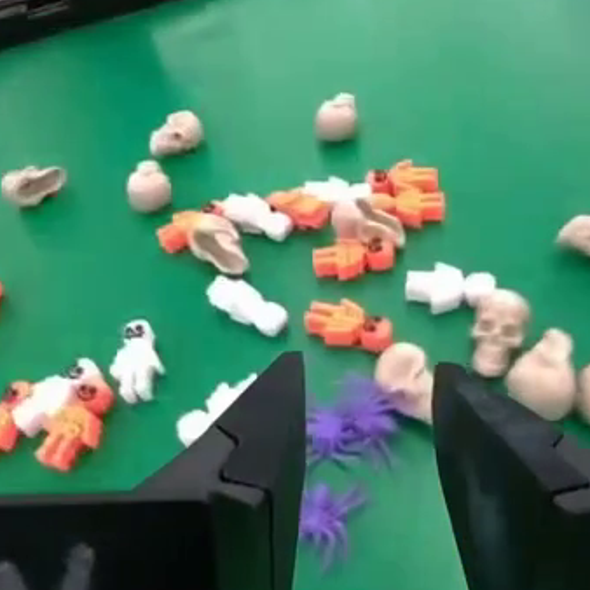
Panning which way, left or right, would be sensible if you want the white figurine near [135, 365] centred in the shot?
Left

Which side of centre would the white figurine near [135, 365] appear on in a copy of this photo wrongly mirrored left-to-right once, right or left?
Right

